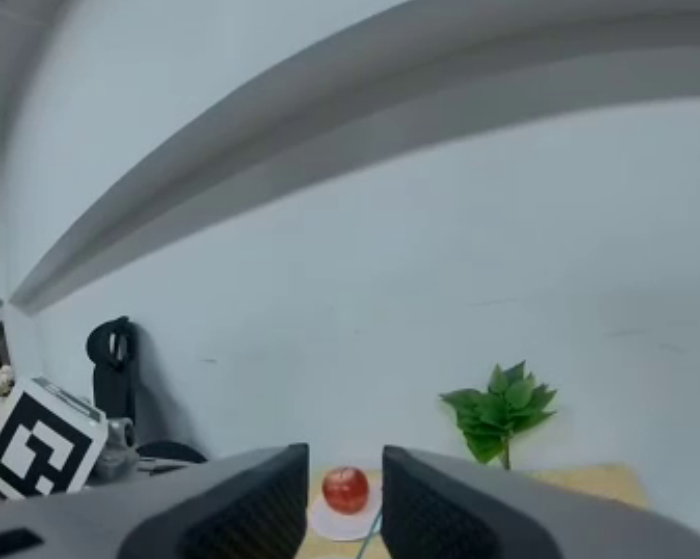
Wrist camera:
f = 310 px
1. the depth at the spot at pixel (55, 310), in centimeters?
145.7 centimeters.
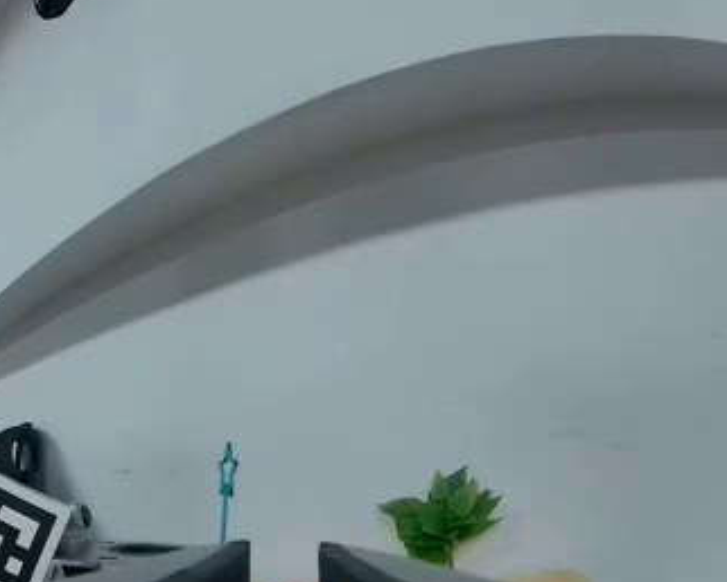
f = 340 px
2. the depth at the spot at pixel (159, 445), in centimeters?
59.0 centimeters.
